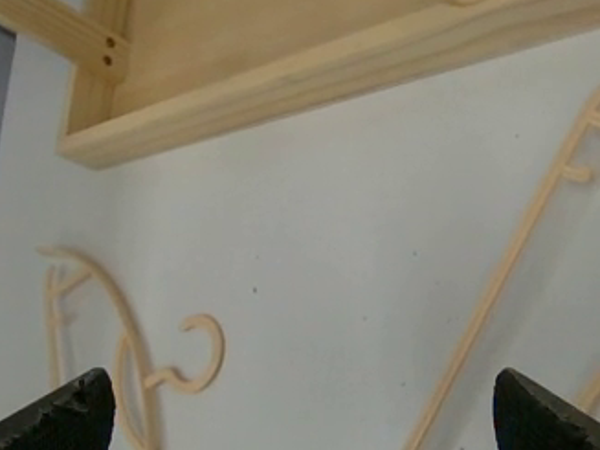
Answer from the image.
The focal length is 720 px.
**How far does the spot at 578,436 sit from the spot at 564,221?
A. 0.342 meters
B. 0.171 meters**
A

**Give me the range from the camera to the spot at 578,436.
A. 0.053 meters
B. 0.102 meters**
B

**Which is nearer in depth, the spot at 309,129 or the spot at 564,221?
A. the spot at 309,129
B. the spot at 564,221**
B

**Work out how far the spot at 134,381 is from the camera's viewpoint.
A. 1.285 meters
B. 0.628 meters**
B

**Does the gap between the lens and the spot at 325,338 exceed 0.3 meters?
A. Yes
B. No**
A

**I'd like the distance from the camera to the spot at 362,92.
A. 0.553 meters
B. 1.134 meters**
A

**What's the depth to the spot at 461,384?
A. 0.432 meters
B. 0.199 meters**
A

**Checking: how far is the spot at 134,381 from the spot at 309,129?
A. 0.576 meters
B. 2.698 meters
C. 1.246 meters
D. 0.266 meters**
D

